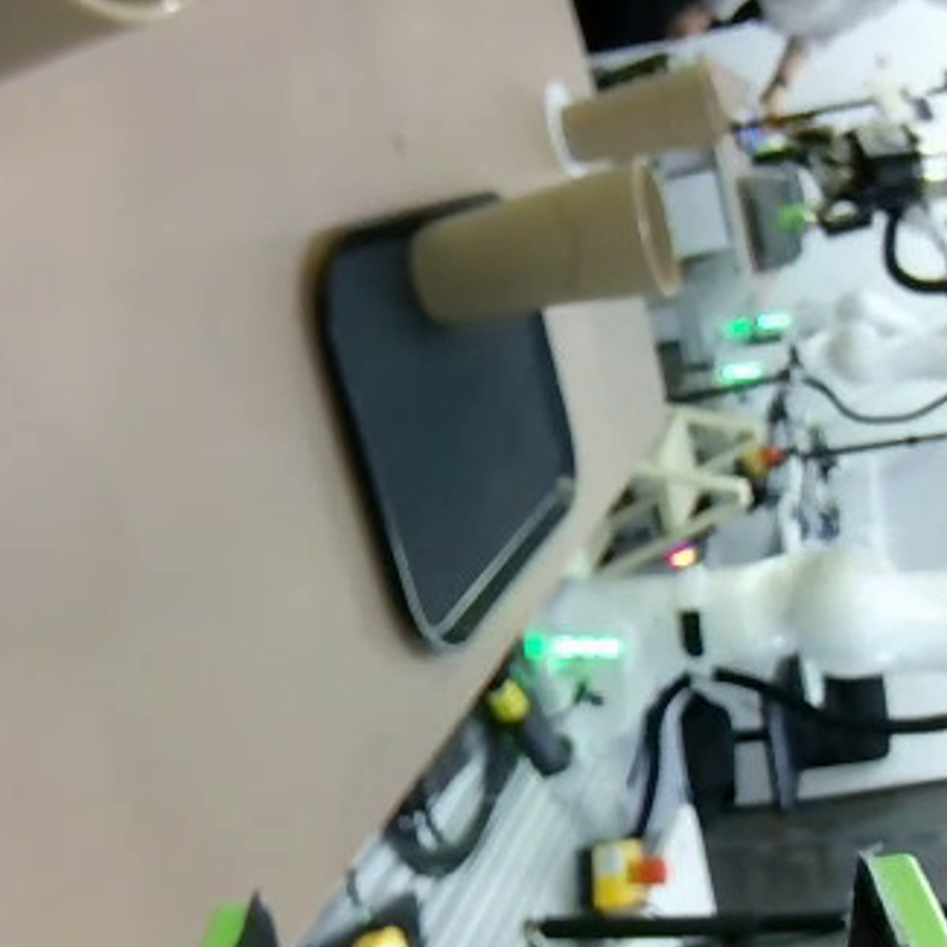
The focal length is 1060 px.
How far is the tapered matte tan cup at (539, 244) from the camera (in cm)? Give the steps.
True size ≈ 6.8 cm
Endpoints: (528, 197), (554, 305)
Apparent size = √((554 − 528)² + (305 − 197)²) = 111 px
Depth = focal length × true size ÷ apparent size = 1060 × 6.8 ÷ 111 = 64.9 cm
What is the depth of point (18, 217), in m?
0.371
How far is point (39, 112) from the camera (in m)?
0.382
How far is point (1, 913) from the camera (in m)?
0.328
